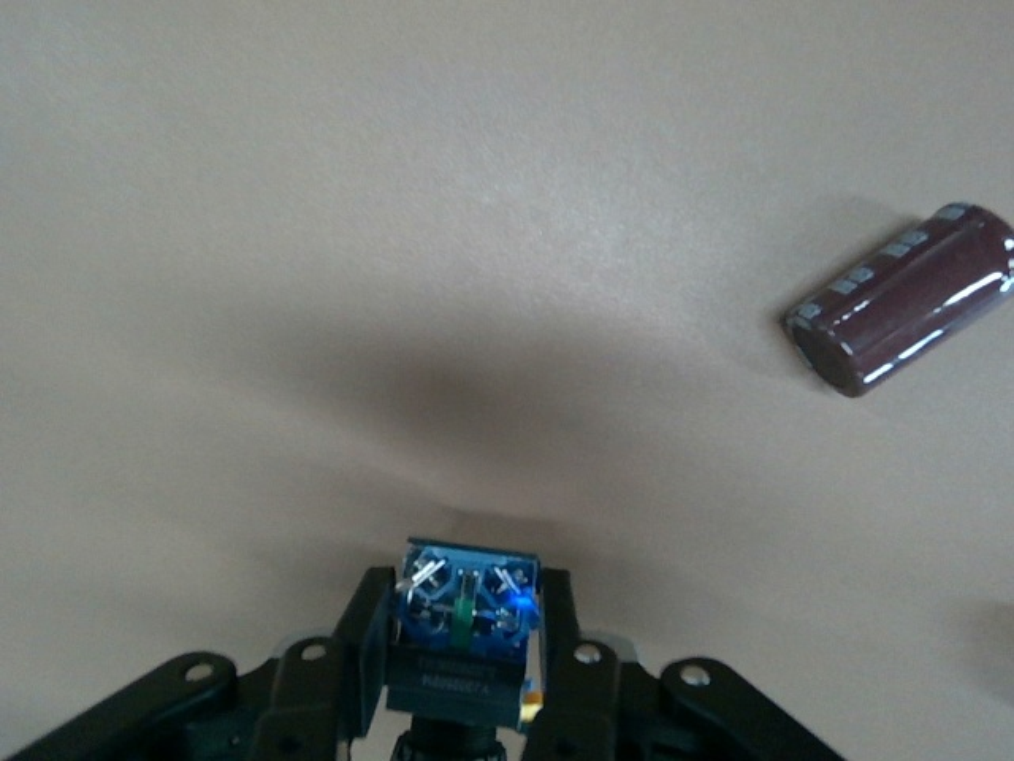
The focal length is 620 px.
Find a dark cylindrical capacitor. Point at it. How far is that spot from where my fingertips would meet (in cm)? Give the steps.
Where the fingertips would meet: pixel (470, 606), depth ≈ 16.4 cm
Dark cylindrical capacitor: pixel (902, 300), depth ≈ 15.6 cm
Ahead = object depth - fingertip depth = 15.6 - 16.4 = -0.8 cm
Right of the fingertips ≈ 11.1 cm
Down from the fingertips ≈ -8.1 cm
Distance = sqrt(ahead^2 + right^2 + down^2) = sqrt((-0.8)^2 + 11.1^2 + (-8.1)^2) = 13.8 cm
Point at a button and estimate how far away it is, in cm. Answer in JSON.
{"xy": [463, 622], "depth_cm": 14.8}
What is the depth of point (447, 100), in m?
0.18
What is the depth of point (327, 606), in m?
0.20
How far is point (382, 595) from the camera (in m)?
0.14
